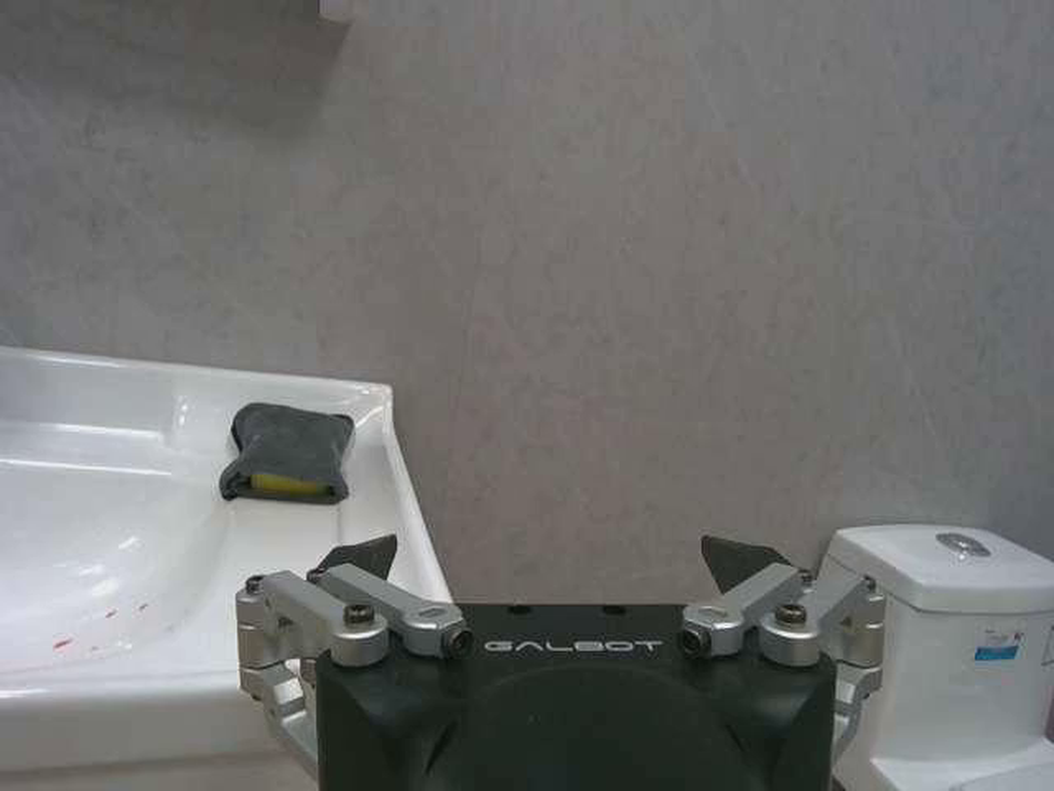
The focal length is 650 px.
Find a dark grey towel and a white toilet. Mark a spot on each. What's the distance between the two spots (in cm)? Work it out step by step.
Dark grey towel: pixel (284, 440), depth ≈ 58.0 cm
White toilet: pixel (960, 707), depth ≈ 87.1 cm
Offset in the image plane ≈ 90.1 cm
Depth offset = 87.1 - 58.0 = 29.1 cm
Straight-line distance = √(offset in the image plane² + depth offset²) = √(90.1² + 29.1²) = 94.7 cm
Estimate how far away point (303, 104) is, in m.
0.645
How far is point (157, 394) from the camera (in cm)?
64.8
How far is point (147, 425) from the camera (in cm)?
64.7
